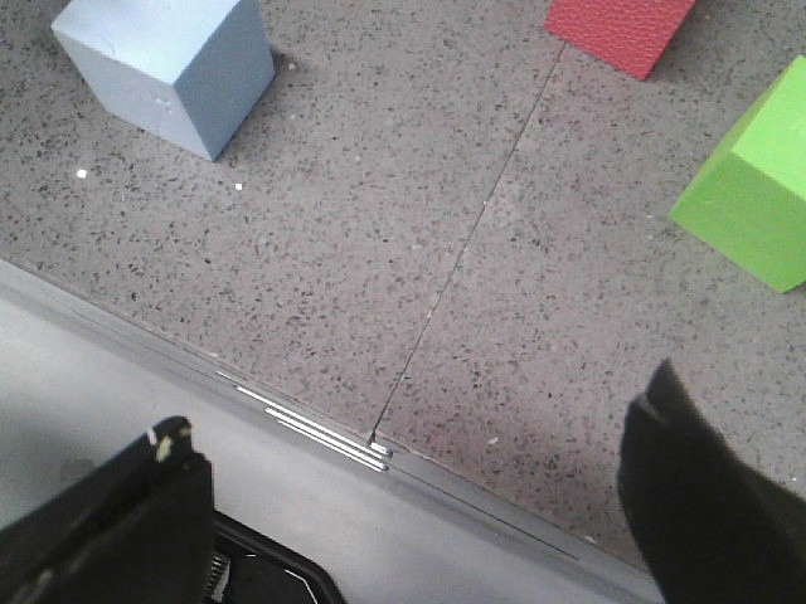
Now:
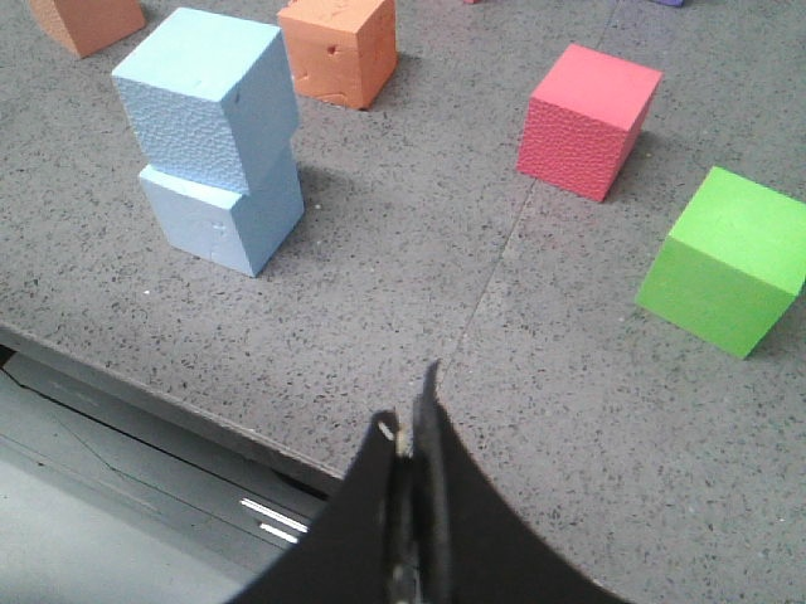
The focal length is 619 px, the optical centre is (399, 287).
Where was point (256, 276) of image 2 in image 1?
[215, 159]
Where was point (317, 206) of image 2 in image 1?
[291, 66]
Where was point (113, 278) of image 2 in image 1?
[39, 153]
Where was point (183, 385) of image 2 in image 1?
[131, 297]
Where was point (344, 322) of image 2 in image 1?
[323, 226]
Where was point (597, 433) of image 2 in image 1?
[607, 374]
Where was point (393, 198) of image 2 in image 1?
[387, 59]
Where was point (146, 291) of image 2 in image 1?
[81, 172]
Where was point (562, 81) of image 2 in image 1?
out of view
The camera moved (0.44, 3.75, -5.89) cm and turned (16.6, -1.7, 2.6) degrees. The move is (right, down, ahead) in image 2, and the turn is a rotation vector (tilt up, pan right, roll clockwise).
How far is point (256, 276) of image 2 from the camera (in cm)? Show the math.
Match in image 1: (215, 159)
Lens distortion: small
Without the rotation = (215, 159) rotated by (-16.6, 1.7, -2.6) degrees = (236, 348)
Parallax in y = 348 - 276 = 72 px
Pixels from centre = 348 - 287 = 61 px
Depth = (focal length × move down - pixels from centre × move ahead) / parallax = (619 × 3.75 - 61 × (-5.89)) / 72 = (2321.25 - (-359.29)) / 72 = 2680.54 / 72 = 37.2 cm
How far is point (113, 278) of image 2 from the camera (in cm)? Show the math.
Match in image 1: (39, 153)
Lens distortion: small
Without the rotation = (39, 153) rotated by (-16.6, 1.7, -2.6) degrees = (67, 351)
Parallax in y = 351 - 278 = 73 px
Pixels from centre = 351 - 287 = 64 px
Depth = (focal length × move down - pixels from centre × move ahead) / parallax = (619 × 3.75 - 64 × (-5.89)) / 73 = (2321.25 - (-376.96)) / 73 = 2698.21 / 73 = 37.0 cm
